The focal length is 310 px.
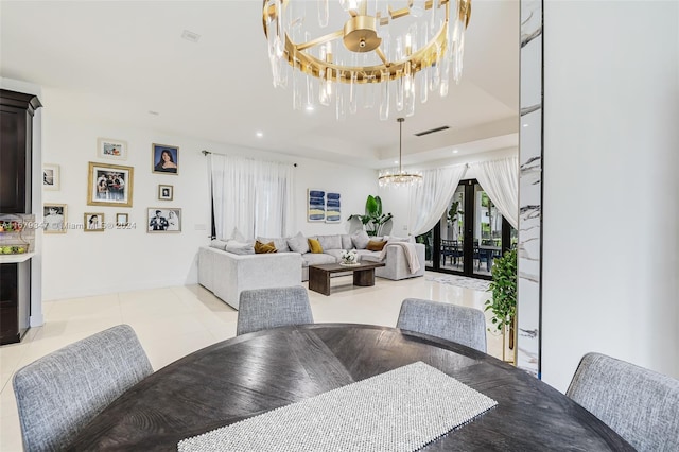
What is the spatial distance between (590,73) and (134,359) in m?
2.57

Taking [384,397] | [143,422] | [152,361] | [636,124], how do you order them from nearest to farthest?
[143,422]
[384,397]
[636,124]
[152,361]

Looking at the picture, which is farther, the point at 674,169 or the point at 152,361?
the point at 152,361

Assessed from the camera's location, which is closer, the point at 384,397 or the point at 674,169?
the point at 384,397

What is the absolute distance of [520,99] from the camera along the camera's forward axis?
6.62ft

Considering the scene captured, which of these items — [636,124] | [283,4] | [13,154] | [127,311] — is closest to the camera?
[283,4]

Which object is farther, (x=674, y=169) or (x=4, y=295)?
(x=4, y=295)

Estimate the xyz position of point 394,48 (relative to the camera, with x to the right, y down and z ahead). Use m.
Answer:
(0.50, -1.61, 2.85)

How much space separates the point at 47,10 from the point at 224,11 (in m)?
1.28

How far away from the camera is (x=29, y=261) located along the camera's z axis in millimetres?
3395

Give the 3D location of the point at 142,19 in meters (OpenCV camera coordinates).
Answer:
(-1.49, -1.56, 2.37)

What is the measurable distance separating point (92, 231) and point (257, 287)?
283 centimetres

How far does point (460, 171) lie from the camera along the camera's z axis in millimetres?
6910

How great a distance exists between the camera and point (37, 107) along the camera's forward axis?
3.45 metres

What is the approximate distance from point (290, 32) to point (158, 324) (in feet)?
11.3

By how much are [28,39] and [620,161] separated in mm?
4363

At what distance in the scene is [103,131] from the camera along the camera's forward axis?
16.0 ft

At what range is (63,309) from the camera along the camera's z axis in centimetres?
413

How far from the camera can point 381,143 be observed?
6.93 m

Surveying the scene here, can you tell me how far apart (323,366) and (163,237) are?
5.30 meters

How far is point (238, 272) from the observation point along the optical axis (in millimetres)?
4098

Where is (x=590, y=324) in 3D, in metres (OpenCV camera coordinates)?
(1.39, 0.54, 1.74)

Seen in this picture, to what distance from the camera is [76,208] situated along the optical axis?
4723 mm
